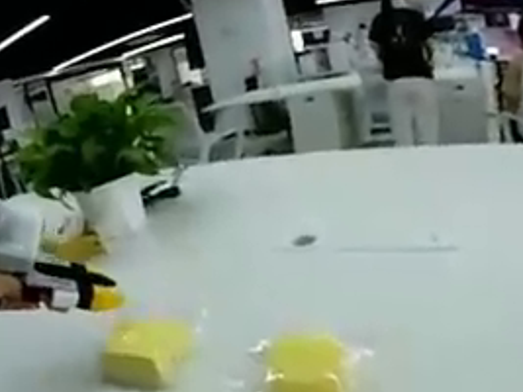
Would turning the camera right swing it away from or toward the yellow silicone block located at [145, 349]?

away from

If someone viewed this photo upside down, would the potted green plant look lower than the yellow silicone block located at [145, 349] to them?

yes

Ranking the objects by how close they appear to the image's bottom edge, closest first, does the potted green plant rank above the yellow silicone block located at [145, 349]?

no

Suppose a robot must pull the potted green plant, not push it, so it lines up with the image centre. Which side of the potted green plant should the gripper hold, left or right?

right

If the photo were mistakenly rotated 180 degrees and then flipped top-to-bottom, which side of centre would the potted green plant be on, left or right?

right

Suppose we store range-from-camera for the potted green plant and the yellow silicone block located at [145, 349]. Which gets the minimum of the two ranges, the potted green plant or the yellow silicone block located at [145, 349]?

the yellow silicone block

